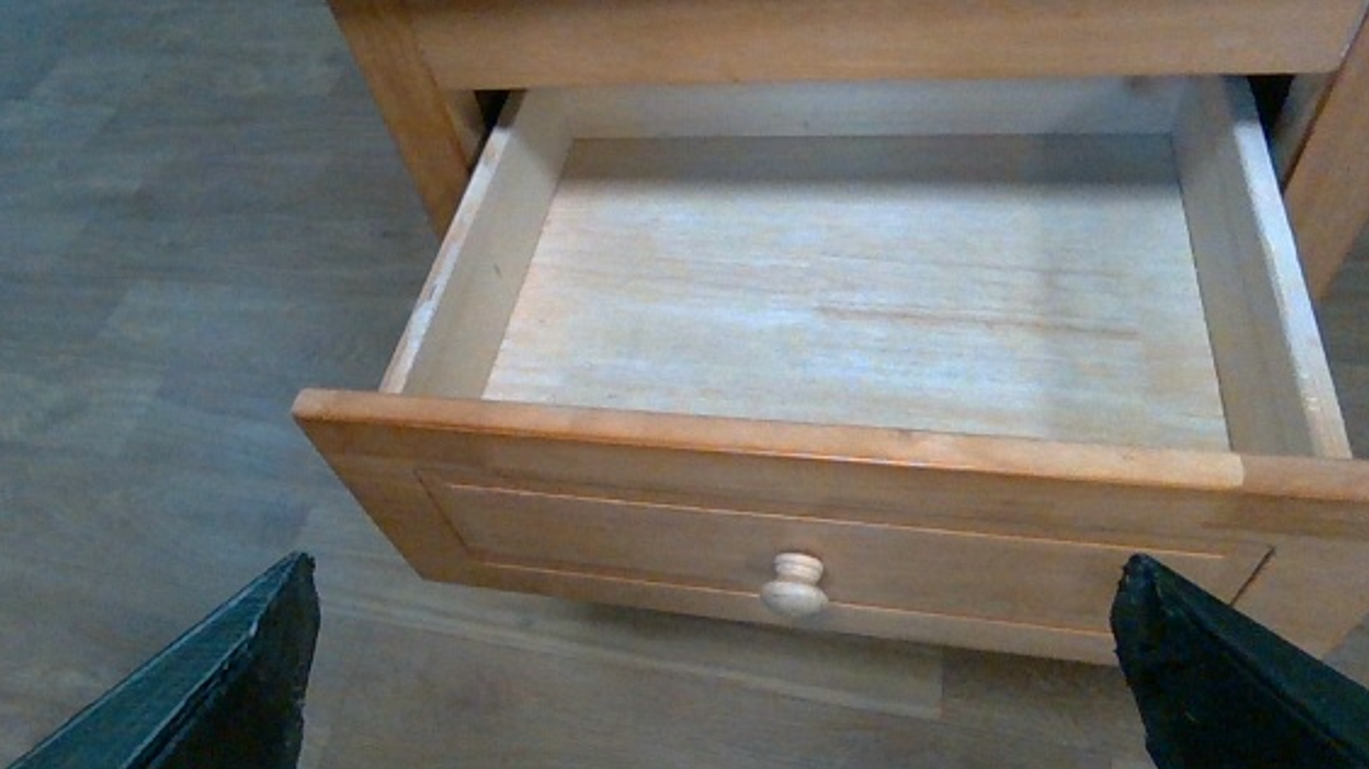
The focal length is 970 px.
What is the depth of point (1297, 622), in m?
0.33
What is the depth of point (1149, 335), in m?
0.43
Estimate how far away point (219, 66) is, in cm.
132.9
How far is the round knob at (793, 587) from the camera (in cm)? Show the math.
True size ~ 2.4 cm
Endpoints: (793, 551), (793, 617)
Size in pixels = 617 - 551 = 66 px
Depth = focal length * true size / size in pixels = 970 * 2.4 / 66 = 35.3 cm
